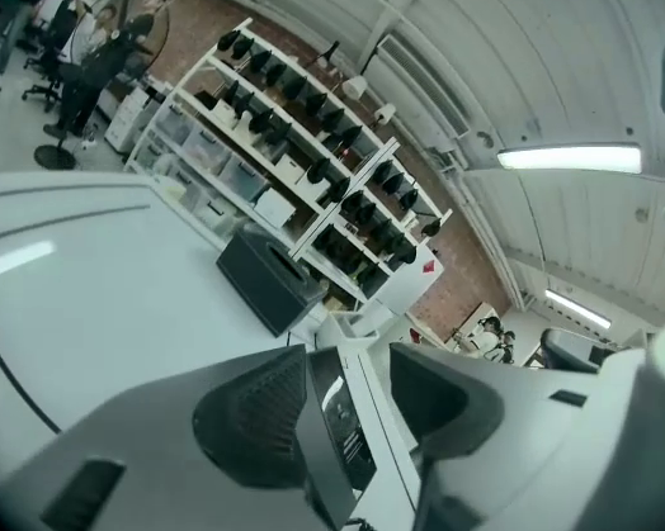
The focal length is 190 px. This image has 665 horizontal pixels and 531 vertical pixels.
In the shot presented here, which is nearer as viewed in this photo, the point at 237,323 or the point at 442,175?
the point at 237,323

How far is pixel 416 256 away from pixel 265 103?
229.8 cm

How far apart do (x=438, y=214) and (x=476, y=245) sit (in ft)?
5.762

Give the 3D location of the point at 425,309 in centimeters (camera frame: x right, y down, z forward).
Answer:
(173.8, 86.1, 333.6)

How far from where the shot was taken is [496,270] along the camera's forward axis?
312.3cm

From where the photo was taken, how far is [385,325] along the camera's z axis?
8.167 feet

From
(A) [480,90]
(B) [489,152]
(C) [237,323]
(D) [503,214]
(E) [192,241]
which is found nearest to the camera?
(C) [237,323]

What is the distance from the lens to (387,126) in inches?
86.04

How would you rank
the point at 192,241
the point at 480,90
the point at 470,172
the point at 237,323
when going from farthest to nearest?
the point at 470,172 > the point at 480,90 > the point at 192,241 > the point at 237,323

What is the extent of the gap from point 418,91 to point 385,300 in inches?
98.64

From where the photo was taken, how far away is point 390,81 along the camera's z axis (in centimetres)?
156.2

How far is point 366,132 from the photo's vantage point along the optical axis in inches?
62.89

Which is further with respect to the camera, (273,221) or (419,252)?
(419,252)

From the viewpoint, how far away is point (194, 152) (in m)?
1.468

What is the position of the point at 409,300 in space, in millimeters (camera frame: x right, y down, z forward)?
(997, 478, 2380)

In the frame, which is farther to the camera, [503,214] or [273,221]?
[503,214]

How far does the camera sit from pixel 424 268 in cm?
221.6

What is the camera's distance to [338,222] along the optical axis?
189.6 cm

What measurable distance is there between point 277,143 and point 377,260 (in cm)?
158.8

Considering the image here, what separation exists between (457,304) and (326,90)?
4.086 meters

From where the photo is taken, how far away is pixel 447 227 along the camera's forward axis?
9.177 ft

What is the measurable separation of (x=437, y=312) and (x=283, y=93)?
4099 millimetres

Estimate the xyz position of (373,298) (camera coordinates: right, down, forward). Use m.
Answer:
(0.492, 0.403, 2.261)
